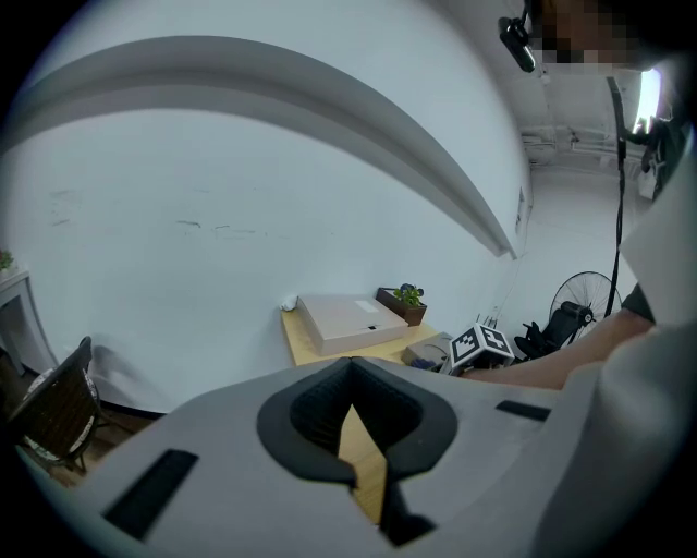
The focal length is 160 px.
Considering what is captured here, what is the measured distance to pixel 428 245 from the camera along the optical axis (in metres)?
0.843

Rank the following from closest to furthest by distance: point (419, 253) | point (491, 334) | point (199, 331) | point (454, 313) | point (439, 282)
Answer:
point (491, 334) < point (199, 331) < point (419, 253) < point (439, 282) < point (454, 313)

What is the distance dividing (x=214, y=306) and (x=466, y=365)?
0.677 m

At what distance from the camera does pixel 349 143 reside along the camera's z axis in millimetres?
476

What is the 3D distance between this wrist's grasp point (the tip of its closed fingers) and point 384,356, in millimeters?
382

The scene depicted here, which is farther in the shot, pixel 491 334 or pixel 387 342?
pixel 387 342

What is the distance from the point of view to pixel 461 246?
1031 mm

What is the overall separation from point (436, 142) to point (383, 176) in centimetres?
24.1

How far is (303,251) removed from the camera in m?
0.542

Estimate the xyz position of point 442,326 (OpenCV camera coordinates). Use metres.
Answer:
(0.804, 0.403, 1.277)

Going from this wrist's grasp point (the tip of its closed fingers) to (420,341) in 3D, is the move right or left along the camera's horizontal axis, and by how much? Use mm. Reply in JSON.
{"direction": "right", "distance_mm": 211}

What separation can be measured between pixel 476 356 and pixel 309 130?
0.706 m

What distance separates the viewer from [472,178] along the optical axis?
2.040 feet

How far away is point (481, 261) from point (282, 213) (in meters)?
1.686

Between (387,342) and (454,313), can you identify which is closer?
(387,342)

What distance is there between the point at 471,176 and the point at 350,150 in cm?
60.5

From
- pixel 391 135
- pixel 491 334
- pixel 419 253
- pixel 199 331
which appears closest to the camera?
pixel 491 334

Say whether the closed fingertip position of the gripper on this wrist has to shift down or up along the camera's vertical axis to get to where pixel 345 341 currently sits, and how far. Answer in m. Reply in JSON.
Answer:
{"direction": "down", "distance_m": 0.108}

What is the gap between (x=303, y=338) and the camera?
43.7 centimetres

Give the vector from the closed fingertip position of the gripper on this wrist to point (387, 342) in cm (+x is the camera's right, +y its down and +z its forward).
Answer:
(11.5, 15.3, 40.0)

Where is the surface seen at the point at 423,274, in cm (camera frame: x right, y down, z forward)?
(42.4, -3.2, 89.8)

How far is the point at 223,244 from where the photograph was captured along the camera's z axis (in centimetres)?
41.4

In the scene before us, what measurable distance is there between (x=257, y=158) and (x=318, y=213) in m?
0.255

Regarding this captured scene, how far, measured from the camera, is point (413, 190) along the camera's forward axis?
2.205 feet

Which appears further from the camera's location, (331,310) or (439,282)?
(439,282)

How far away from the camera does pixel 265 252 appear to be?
48.3cm

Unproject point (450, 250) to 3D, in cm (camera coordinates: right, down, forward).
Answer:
(66.0, -19.4, 96.8)
